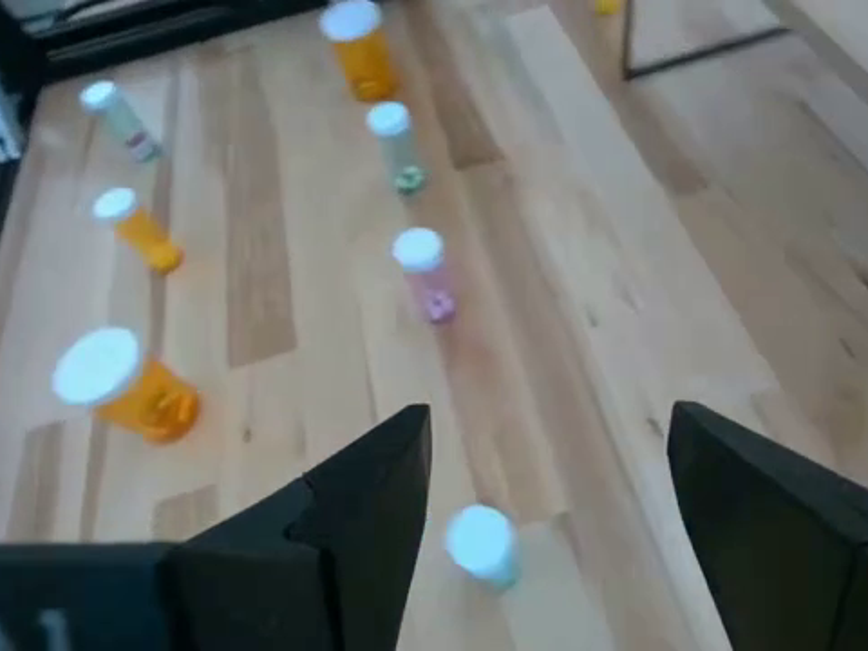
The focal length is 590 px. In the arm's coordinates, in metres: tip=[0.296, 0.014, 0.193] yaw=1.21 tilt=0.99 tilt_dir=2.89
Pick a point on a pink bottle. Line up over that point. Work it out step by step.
Pink bottle: pixel (420, 246)
Where the gripper would land: (595, 621)
Offset right in the picture ~ -0.076 m
Offset up in the picture ~ 0.178 m
Picture right, in the arm's axes = (cos(yaw), sin(yaw)) = (cos(1.21), sin(1.21)) = (0.353, 0.936)
Picture up, in the arm's axes = (-sin(yaw), cos(yaw)) = (-0.936, 0.353)
Move = offset right * picture right + offset up * picture up = -0.076 * (0.353, 0.936) + 0.178 * (-0.936, 0.353) = (-0.193, -0.008) m
Target = tip + move = (0.296, 0.014) + (-0.193, -0.008) = (0.103, 0.006) m
Distance to move = sqrt((-0.193)**2 + (-0.008)**2) = 0.193 m
Lined up already (within 0.02 m)? 0.193 >= 0.02, so no
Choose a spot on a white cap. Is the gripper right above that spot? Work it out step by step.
White cap: pixel (98, 367)
Where the gripper would land: (595, 621)
Offset right in the picture ~ -0.242 m
Offset up in the picture ~ 0.112 m
Picture right, in the arm's axes = (cos(yaw), sin(yaw)) = (cos(1.21), sin(1.21)) = (0.353, 0.936)
Picture up, in the arm's axes = (-sin(yaw), cos(yaw)) = (-0.936, 0.353)
Move = offset right * picture right + offset up * picture up = -0.242 * (0.353, 0.936) + 0.112 * (-0.936, 0.353) = (-0.190, -0.187) m
Target = tip + move = (0.296, 0.014) + (-0.190, -0.187) = (0.106, -0.173) m
Distance to move = sqrt((-0.190)**2 + (-0.187)**2) = 0.267 m
Lined up (within 0.02 m)? 0.267 >= 0.02, so no
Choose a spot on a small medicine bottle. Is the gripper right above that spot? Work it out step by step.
Small medicine bottle: pixel (387, 118)
Where the gripper would land: (595, 621)
Offset right in the picture ~ -0.105 m
Offset up in the picture ~ 0.291 m
Picture right, in the arm's axes = (cos(yaw), sin(yaw)) = (cos(1.21), sin(1.21)) = (0.353, 0.936)
Picture up, in the arm's axes = (-sin(yaw), cos(yaw)) = (-0.936, 0.353)
Move = offset right * picture right + offset up * picture up = -0.105 * (0.353, 0.936) + 0.291 * (-0.936, 0.353) = (-0.309, 0.004) m
Target = tip + move = (0.296, 0.014) + (-0.309, 0.004) = (-0.013, 0.018) m
Distance to move = sqrt((-0.309)**2 + 0.004**2) = 0.309 m
Lined up (within 0.02 m)? 0.309 >= 0.02, so no
